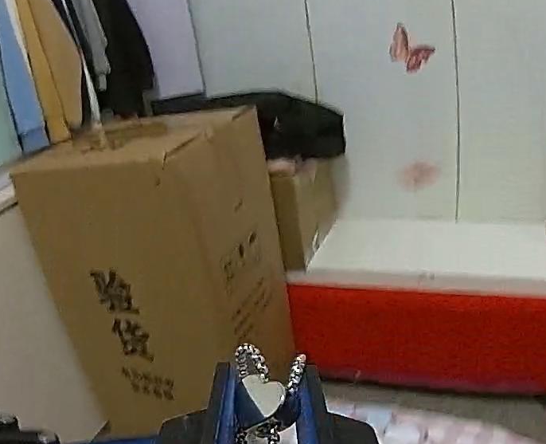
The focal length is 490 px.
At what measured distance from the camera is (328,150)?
123.5 cm

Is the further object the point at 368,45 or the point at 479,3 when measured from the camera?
the point at 368,45

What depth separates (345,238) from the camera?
1.35 metres

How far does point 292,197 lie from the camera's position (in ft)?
3.81

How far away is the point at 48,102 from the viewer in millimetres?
1057

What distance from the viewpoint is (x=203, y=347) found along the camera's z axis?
0.93 meters

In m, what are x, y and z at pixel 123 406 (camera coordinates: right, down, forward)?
(-0.375, 0.460, 1.138)

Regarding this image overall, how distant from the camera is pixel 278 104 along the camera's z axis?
113.1 centimetres

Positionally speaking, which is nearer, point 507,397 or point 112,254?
point 112,254

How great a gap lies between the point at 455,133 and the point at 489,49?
254mm

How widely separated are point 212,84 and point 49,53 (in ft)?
1.77

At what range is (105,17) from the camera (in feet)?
4.00

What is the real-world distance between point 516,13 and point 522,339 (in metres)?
0.81

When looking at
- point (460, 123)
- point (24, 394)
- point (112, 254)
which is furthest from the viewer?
point (460, 123)

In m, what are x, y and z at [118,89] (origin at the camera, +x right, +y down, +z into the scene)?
(-0.422, -0.370, 1.287)

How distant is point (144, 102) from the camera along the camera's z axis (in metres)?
1.37

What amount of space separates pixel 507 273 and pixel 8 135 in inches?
47.98

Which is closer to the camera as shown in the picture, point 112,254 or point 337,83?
point 112,254

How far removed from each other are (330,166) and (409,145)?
23.8cm

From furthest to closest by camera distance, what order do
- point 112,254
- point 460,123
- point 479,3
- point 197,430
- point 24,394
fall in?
point 460,123
point 479,3
point 24,394
point 112,254
point 197,430

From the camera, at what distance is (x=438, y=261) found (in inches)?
45.85

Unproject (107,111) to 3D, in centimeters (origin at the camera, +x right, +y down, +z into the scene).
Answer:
(-44.7, -30.5, 127.4)

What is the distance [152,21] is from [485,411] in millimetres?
1429
